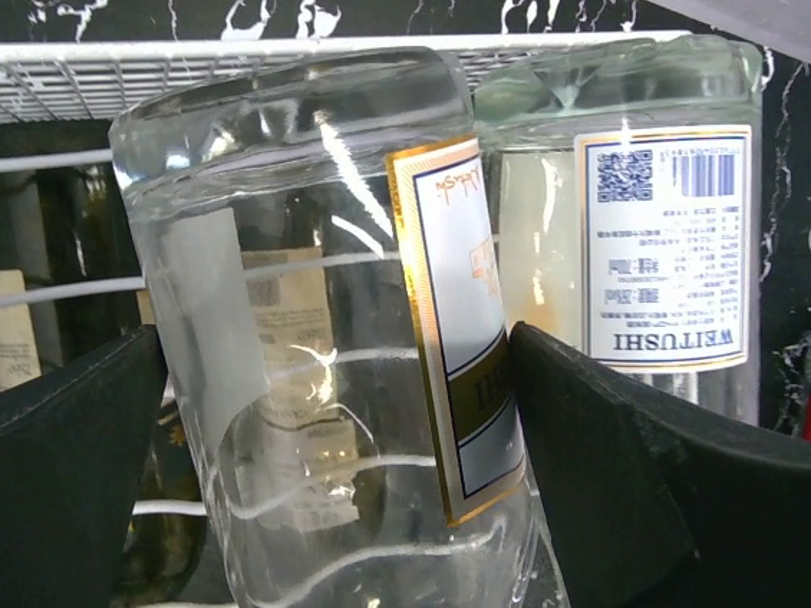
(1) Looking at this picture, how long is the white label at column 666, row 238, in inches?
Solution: It comes to about 2.6 in.
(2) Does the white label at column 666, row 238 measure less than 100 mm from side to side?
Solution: Yes
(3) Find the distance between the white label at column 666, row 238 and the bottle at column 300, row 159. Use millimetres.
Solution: Best guess: 107 mm.
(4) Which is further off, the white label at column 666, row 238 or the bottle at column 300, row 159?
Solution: I think the white label.
